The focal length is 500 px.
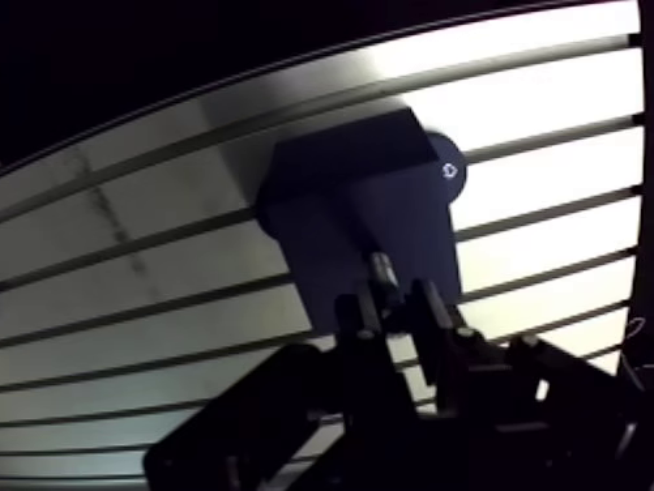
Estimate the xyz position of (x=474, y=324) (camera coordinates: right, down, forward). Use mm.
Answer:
(104, 55, 339)

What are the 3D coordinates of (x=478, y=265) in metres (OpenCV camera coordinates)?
(0.097, 0.013, 0.311)

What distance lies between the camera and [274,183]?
22.0 centimetres

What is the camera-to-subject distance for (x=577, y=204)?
0.960ft

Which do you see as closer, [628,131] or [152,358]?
[628,131]

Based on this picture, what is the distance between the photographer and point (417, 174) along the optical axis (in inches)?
7.81

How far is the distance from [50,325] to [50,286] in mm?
40

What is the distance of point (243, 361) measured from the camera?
0.351 m

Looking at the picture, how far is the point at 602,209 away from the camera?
11.42 inches

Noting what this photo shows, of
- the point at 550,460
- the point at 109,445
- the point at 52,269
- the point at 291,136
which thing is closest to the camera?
the point at 550,460

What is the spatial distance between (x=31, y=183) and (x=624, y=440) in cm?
31.4

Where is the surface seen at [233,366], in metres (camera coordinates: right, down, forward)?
(-0.068, 0.088, 0.354)

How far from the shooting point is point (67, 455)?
1.407 feet

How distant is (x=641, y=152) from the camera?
0.268 m

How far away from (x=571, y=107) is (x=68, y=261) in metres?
0.329

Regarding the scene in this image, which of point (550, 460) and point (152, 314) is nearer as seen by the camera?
point (550, 460)

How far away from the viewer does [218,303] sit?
322mm

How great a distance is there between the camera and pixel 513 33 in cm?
23.2

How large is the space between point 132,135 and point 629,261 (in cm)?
33.8

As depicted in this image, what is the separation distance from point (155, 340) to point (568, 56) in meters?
0.323

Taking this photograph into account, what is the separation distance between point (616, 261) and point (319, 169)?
0.772 ft

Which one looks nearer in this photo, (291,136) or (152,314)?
(291,136)

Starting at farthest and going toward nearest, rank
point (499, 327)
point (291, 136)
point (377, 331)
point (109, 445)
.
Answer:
point (109, 445) > point (499, 327) > point (291, 136) > point (377, 331)
